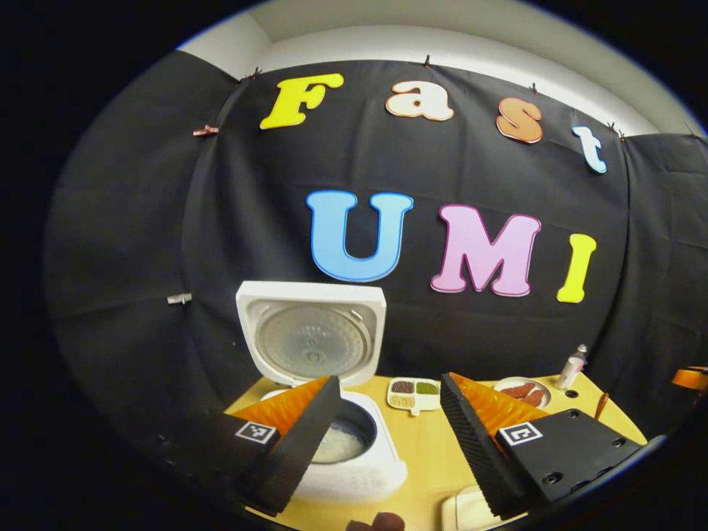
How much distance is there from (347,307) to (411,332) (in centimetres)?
44.2

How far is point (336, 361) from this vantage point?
1.302ft

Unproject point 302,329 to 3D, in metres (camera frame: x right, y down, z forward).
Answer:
(-0.087, 0.117, 0.367)

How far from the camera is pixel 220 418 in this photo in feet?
0.233

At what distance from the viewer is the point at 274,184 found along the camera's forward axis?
0.721m

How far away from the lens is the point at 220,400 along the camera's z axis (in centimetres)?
76.7

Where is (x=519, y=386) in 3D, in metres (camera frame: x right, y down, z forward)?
(0.514, 0.447, 0.519)

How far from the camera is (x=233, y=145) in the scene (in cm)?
71.5

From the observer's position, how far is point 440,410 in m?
0.498

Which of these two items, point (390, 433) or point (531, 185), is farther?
point (531, 185)

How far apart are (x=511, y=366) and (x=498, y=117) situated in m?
1.056

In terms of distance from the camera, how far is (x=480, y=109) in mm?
564

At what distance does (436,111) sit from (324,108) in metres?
0.389

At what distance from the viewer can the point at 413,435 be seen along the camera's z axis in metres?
0.408

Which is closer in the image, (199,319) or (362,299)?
(362,299)

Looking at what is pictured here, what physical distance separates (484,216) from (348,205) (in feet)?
1.385

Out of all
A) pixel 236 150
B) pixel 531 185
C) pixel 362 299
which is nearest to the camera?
pixel 362 299

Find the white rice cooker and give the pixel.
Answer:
[350, 450]
